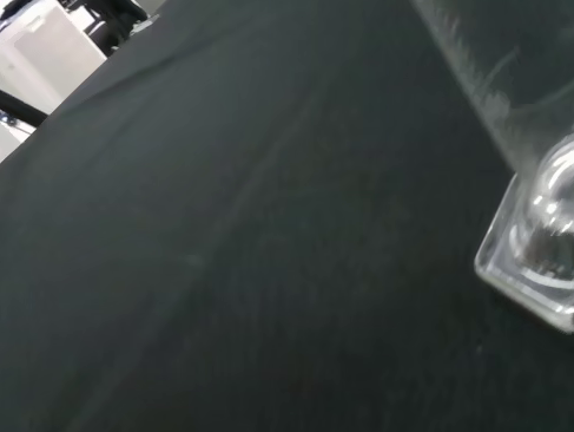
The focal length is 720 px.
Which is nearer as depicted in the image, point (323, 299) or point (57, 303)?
point (323, 299)

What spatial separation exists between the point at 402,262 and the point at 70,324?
0.573ft

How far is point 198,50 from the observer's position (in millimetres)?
566

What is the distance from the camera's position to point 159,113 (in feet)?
1.611

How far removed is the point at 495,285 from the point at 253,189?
147 millimetres

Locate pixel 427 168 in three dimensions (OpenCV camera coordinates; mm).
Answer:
(45, -15, 230)

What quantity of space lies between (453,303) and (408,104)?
4.44 inches

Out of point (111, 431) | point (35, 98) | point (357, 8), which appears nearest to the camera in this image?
point (111, 431)

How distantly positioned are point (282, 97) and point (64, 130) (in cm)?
35.7

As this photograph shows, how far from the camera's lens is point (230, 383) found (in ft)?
0.694

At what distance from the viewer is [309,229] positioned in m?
0.248

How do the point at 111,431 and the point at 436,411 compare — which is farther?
the point at 111,431

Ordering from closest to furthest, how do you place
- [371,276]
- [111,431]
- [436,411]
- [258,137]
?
[436,411] < [371,276] < [111,431] < [258,137]

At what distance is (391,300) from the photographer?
193mm

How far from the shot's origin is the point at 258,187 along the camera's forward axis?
0.989ft

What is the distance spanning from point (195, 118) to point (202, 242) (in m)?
0.155

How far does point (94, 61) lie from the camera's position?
2801mm

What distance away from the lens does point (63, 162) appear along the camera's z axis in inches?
22.15

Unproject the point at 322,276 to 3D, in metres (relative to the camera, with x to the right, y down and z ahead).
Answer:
(0.011, 0.019, 0.222)

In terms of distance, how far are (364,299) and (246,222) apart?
92mm

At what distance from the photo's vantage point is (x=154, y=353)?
0.252 meters

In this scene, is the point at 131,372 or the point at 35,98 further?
the point at 35,98

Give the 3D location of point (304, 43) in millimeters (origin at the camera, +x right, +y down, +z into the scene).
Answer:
(10, -99, 408)
